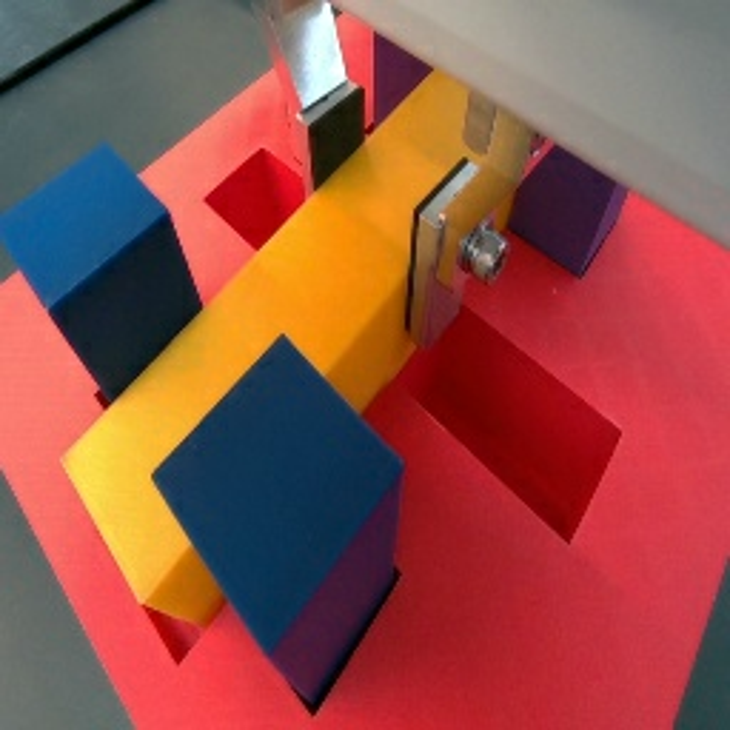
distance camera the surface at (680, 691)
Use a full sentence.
The image puts the surface at (680, 691) at a depth of 10.4 cm.
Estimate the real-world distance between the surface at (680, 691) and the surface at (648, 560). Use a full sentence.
The estimated distance from the surface at (648, 560) to the surface at (680, 691) is 2.3 cm.
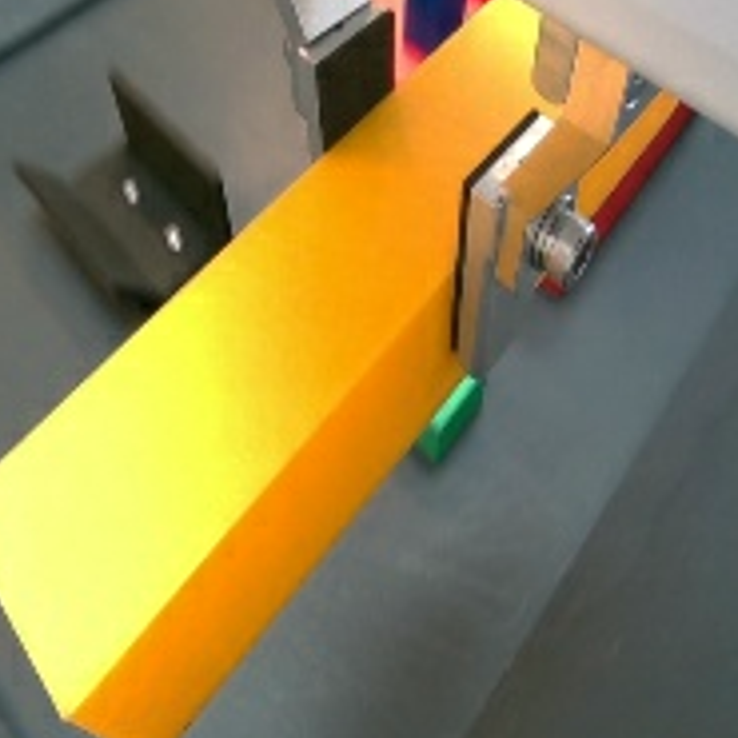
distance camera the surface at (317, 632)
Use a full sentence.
The image puts the surface at (317, 632) at a depth of 32.8 cm.
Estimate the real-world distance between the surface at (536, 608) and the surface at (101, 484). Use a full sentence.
The estimated distance from the surface at (101, 484) to the surface at (536, 608) is 27.2 cm.
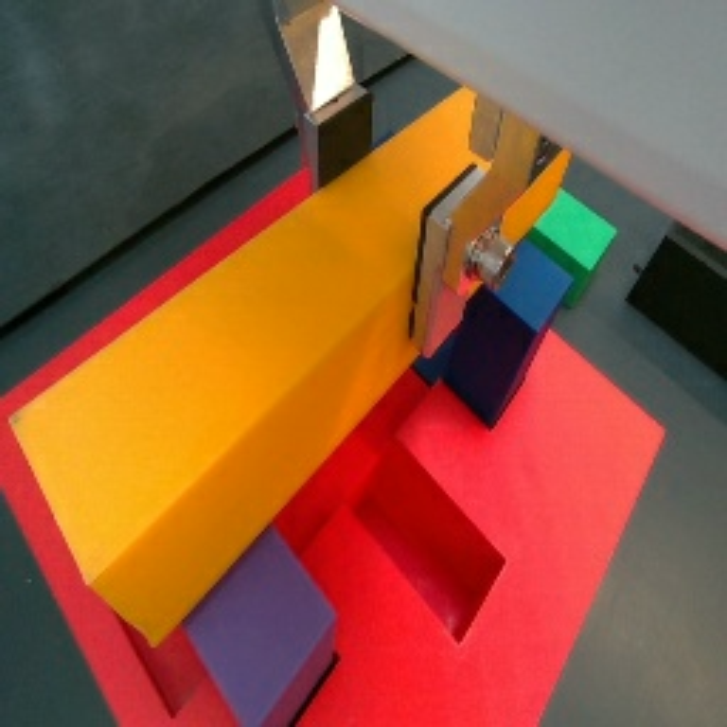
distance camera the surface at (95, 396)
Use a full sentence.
The image puts the surface at (95, 396) at a depth of 9.4 cm.
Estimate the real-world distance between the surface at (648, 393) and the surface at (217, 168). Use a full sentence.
The estimated distance from the surface at (217, 168) to the surface at (648, 393) is 33.2 cm.
